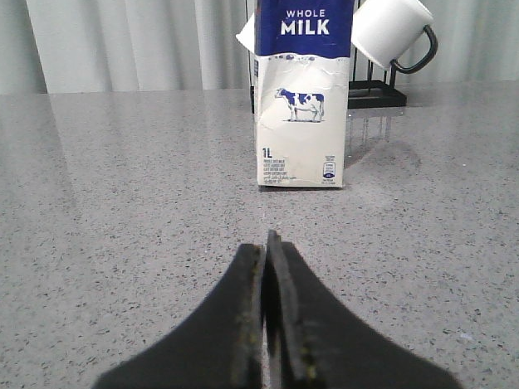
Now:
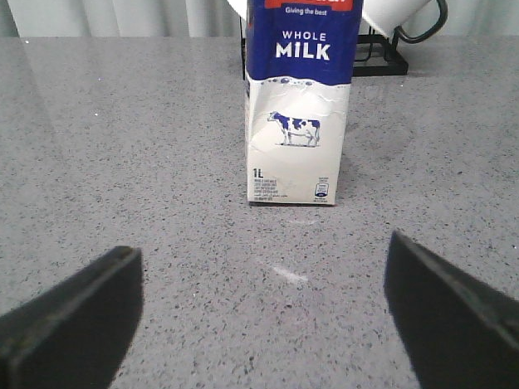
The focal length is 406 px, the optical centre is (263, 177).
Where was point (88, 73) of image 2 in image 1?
[109, 113]
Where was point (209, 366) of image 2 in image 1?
hidden
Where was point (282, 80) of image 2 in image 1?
[287, 57]
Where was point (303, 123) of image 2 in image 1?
[308, 98]
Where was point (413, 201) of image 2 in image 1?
[420, 184]
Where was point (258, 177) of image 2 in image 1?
[267, 157]
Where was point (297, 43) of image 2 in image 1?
[300, 21]
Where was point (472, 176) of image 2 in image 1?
[476, 166]
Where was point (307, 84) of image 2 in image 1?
[310, 59]
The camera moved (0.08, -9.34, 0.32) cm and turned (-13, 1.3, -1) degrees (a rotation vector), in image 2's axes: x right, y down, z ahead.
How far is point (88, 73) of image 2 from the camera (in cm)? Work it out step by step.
Same point in image 1: (109, 113)
Lens distortion: small
Corrected for the turn = (109, 113) rotated by (13, -1.3, 1) degrees = (90, 9)
Disparity in y = 9 - 73 = -64 px
Pixels from centre = 9 - 177 = -168 px
Depth = (focal length × move down - pixels from centre × move ahead) / disparity = (406 × (-9.34) - (-168) × 0.32) / (-64) = (-3792.04 - (-53.76)) / (-64) = -3738.28 / (-64) = 58.4 cm
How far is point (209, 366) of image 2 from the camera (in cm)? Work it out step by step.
Same point in image 1: hidden, so can't triangulate
Depth ≈ 23.7 cm
